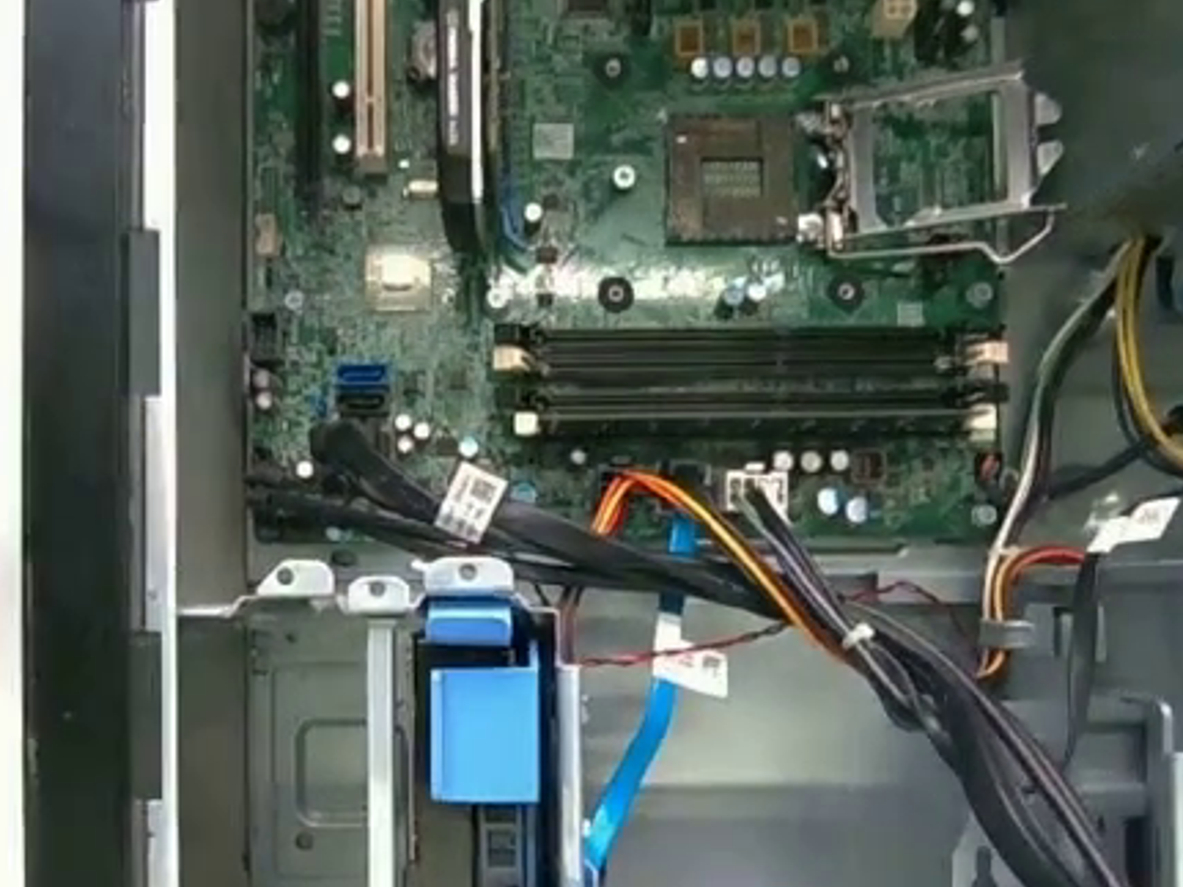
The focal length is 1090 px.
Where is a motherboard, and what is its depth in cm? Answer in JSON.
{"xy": [566, 218], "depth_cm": 35.8}
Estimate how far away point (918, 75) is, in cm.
35.5
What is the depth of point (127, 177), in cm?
20.3
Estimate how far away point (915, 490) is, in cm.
35.3
